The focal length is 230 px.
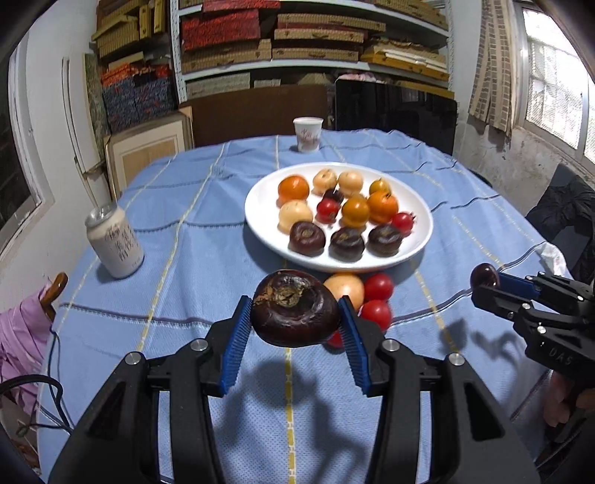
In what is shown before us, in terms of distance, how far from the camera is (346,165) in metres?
0.389

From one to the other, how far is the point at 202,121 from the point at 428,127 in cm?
150.6

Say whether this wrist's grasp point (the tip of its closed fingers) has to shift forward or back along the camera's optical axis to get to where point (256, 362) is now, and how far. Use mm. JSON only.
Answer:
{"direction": "forward", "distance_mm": 46}

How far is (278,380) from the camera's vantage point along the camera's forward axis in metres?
0.164

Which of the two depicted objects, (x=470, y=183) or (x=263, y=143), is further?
(x=263, y=143)

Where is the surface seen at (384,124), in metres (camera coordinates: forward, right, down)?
(1.222, 0.572, -0.765)

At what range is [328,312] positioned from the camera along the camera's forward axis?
0.102m

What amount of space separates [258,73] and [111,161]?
1.088 metres

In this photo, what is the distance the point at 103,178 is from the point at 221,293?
1.561m

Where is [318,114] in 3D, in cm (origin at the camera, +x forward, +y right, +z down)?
(123.2, 14.8, -79.8)

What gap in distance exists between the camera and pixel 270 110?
3.856 ft

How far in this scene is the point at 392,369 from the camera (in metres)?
0.063

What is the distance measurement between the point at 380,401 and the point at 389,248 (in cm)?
16.2

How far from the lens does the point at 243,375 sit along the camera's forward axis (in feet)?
0.542

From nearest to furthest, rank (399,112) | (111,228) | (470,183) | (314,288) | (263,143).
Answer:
(314,288) → (111,228) → (470,183) → (263,143) → (399,112)

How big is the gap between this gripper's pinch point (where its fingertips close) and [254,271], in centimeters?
13.4

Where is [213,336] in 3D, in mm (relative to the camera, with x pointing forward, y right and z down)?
(85, -33, 37)

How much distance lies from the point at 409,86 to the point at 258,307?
1686 millimetres

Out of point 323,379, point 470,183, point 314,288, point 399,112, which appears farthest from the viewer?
point 399,112

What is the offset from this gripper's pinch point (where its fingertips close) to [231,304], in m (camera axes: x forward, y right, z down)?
(0.090, -0.063, 0.025)

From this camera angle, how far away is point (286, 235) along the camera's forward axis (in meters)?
0.288

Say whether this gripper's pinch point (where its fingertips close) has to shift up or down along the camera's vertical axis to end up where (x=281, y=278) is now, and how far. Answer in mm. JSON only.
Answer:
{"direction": "up", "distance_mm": 18}

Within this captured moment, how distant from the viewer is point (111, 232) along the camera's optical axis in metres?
0.210

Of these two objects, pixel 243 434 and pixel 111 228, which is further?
pixel 111 228

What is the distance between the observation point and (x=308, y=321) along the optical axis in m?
0.098

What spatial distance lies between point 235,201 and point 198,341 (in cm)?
31.8

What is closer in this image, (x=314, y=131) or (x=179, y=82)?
(x=314, y=131)
